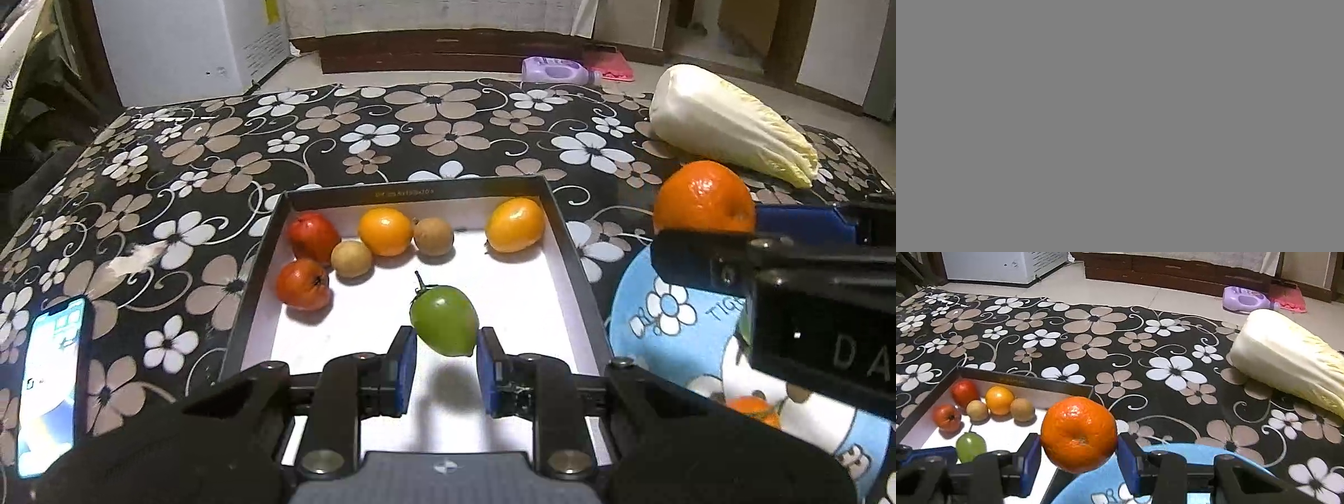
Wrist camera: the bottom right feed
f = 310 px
Question: How much is the width of the orange mandarin at <1079, 434>?
Answer: 3.8 centimeters

Question: What's the depth to the orange mandarin at <1079, 434>?
Answer: 13.8 centimeters

Question: I need the actual distance from the orange mandarin at <1079, 434> to the blue cartoon plate at <1093, 495>, not the on-screen one.
Answer: 10.9 centimeters

